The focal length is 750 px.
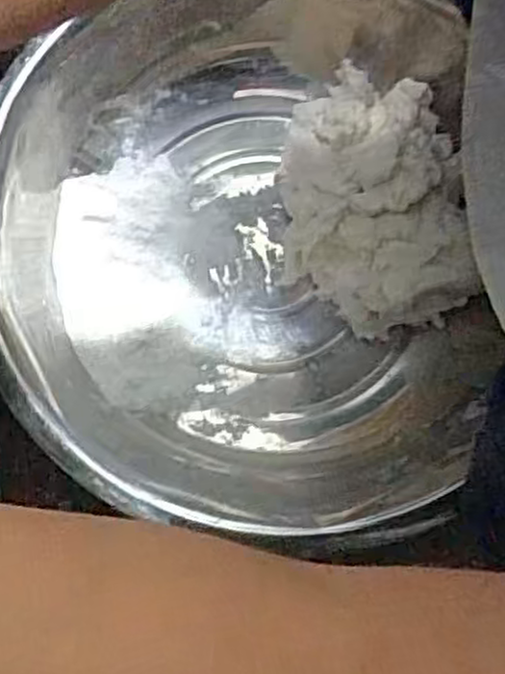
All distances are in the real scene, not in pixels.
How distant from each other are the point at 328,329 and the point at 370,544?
0.212 m

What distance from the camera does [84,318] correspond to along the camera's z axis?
2.063 ft

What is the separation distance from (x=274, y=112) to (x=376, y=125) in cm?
12.9

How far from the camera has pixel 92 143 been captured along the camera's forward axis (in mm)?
655

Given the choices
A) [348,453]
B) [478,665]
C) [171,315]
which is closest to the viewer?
[478,665]

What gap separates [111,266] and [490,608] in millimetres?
474

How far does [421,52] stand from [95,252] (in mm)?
343

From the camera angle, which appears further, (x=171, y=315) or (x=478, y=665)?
(x=171, y=315)

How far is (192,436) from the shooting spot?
2.037 ft

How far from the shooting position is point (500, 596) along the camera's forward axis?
0.795 ft

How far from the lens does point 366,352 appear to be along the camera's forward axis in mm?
664

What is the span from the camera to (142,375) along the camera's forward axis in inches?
25.11

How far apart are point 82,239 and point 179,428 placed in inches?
7.16

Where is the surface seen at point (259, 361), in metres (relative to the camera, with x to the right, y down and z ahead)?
(0.006, 0.022, 0.666)

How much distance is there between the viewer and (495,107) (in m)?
0.433

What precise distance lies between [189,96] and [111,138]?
0.082 m

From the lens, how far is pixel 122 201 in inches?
26.05

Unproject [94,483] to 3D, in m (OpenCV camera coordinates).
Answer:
(-0.105, 0.097, 0.500)

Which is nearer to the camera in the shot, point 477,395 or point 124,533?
point 124,533

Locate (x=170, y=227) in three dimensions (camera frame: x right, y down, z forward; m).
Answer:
(-0.075, -0.100, 0.673)

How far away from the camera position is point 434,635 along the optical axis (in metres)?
0.236

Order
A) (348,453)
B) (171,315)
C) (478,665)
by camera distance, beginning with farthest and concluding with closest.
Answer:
(171,315)
(348,453)
(478,665)
